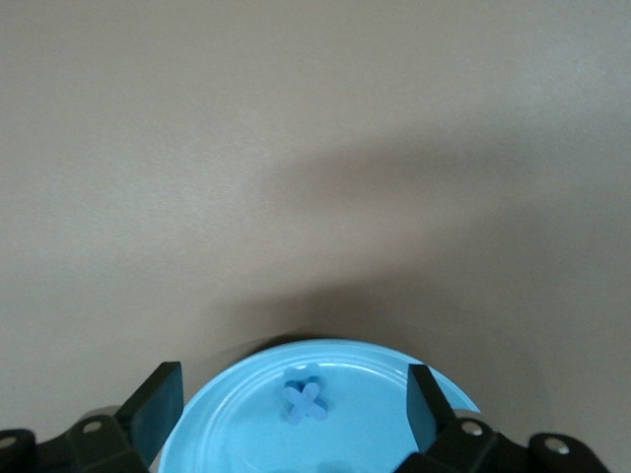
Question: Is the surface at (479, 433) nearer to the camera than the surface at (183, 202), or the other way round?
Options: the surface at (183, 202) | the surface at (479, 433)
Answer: the surface at (479, 433)

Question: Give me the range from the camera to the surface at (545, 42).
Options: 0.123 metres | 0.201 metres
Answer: 0.201 metres

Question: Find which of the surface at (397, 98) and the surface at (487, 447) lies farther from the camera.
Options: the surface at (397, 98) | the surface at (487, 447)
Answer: the surface at (397, 98)

